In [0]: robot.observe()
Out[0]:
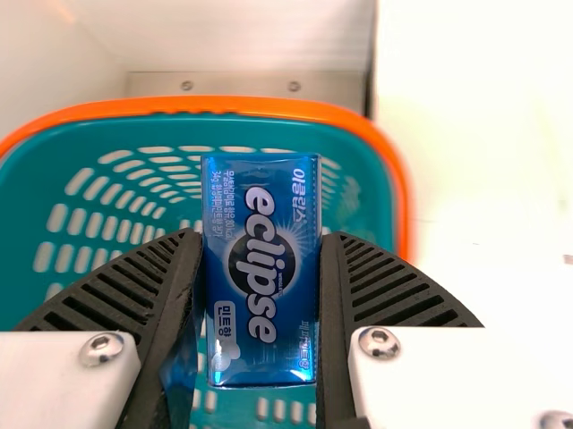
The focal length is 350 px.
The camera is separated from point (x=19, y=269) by 0.25 meters.
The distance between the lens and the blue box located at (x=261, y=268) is 0.11 meters.
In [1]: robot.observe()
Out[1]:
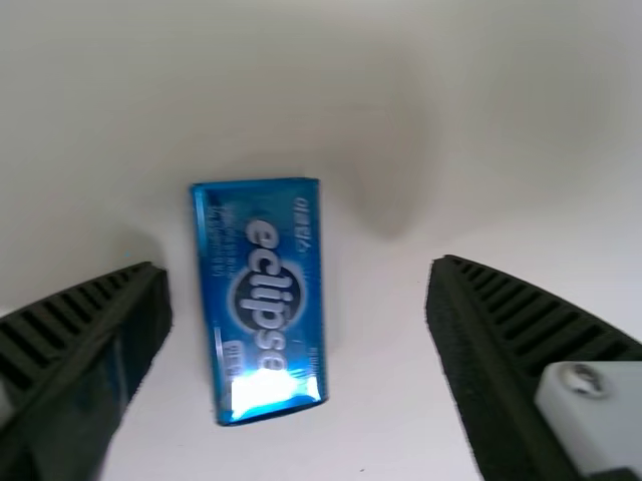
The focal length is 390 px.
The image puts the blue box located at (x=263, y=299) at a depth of 0.12 meters.
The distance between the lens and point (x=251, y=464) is 0.14 meters.
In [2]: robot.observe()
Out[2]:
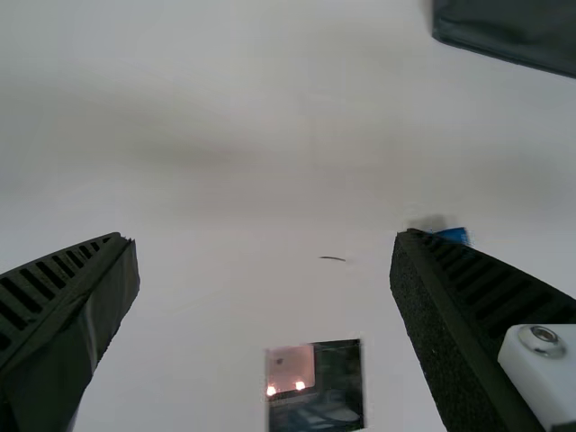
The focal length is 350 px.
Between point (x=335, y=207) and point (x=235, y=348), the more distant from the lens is point (x=335, y=207).
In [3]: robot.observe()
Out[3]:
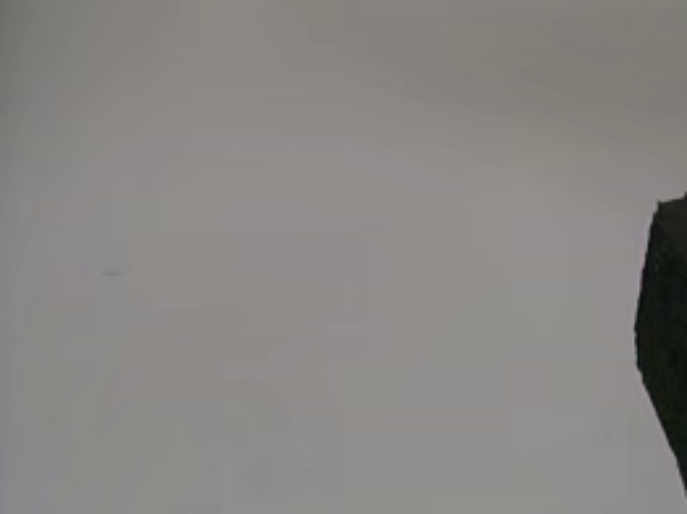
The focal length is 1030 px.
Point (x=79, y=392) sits 0.31 meters from the camera.
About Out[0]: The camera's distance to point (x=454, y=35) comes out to 0.26 meters.
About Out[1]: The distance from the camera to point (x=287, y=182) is 0.11 meters.
